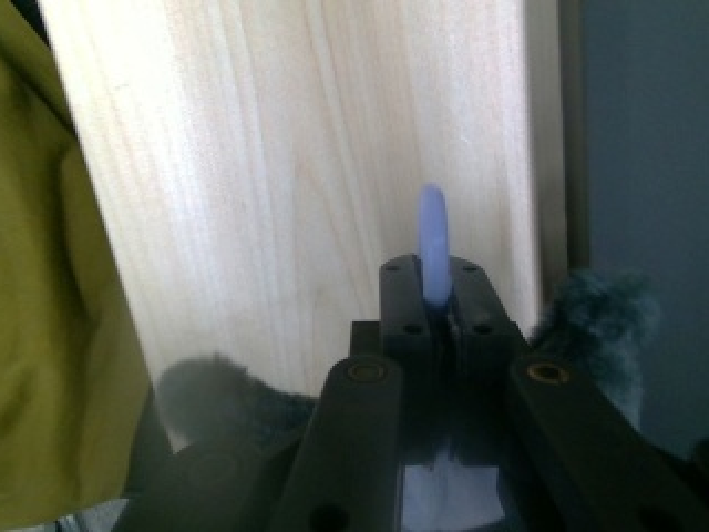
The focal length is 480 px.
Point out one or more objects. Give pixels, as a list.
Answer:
- pale blue ring [430, 240]

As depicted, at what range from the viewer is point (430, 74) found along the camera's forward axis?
0.135 metres

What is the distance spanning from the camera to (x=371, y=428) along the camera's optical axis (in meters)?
0.060

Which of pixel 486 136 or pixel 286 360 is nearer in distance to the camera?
pixel 486 136

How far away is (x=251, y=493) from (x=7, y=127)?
221 mm

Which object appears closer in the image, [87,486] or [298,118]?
[298,118]

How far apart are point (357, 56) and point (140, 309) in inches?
4.47

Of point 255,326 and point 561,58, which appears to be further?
point 255,326

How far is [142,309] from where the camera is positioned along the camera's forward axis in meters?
0.175

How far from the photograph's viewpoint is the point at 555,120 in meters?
0.131

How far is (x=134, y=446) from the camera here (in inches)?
10.83

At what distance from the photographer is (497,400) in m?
0.077

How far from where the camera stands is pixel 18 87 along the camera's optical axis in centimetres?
22.1

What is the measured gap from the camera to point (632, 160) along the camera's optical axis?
12.9 cm

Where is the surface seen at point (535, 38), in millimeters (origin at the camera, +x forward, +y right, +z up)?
(127, 49, 61)

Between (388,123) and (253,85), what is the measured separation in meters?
0.042

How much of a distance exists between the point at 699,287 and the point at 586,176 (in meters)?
0.047

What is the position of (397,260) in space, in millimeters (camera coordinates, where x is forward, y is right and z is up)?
(120, 11, 1)
